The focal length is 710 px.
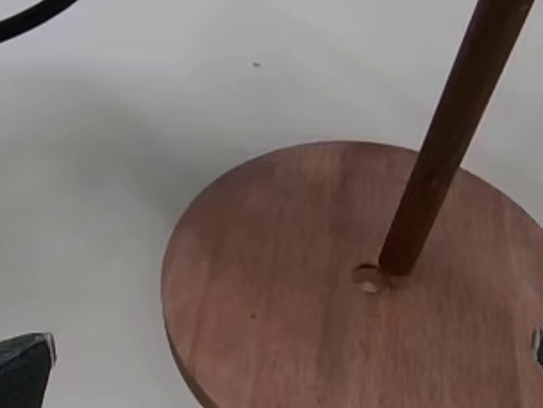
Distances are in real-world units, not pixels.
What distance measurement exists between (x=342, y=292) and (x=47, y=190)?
117mm

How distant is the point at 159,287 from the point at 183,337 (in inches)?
1.11

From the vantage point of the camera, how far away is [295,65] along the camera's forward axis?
0.333m

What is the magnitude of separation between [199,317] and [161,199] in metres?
0.062

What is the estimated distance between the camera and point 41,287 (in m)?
0.233

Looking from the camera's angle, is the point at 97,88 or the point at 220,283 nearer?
the point at 220,283

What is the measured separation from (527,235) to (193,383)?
0.131m

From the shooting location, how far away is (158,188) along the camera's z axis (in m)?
0.270

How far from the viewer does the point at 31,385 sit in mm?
89

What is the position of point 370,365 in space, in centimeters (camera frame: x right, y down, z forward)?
(3.0, 4.9, 21.3)

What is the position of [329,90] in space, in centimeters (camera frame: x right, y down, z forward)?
(2.5, -4.9, 32.2)

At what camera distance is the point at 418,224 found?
0.219 meters

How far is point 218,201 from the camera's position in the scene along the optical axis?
0.256 meters

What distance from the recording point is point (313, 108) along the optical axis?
313 mm

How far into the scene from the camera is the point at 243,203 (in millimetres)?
256

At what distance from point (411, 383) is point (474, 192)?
9.0cm

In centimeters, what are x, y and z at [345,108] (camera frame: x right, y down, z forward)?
(3.1, -4.0, 31.4)

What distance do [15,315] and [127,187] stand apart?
0.069m

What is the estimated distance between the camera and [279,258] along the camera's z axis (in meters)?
0.239

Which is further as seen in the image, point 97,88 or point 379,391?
point 97,88
